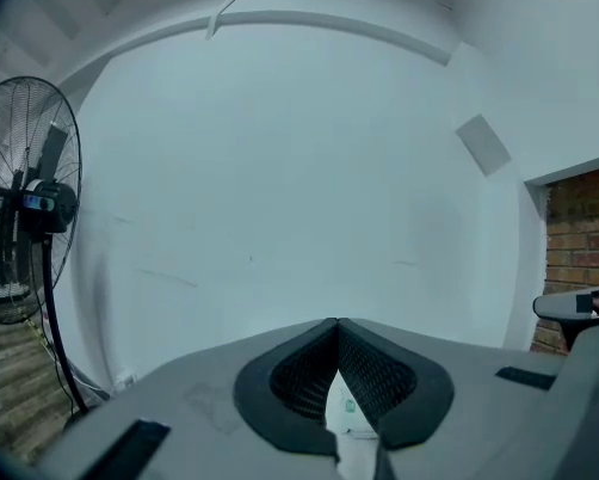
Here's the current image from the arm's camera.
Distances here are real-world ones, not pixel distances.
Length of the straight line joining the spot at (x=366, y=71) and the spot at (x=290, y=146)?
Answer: Straight line: 47.3cm.
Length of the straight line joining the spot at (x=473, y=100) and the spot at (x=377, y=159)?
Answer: Straight line: 54.4cm.
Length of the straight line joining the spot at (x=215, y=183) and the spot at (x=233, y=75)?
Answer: Straight line: 44.8cm.
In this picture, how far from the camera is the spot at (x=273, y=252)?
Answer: The spot at (x=273, y=252) sits about 51.4cm away.
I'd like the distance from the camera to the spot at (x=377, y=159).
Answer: 50.5cm, roughly.
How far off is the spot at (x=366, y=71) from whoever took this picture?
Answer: It's roughly 51.5cm from the lens.
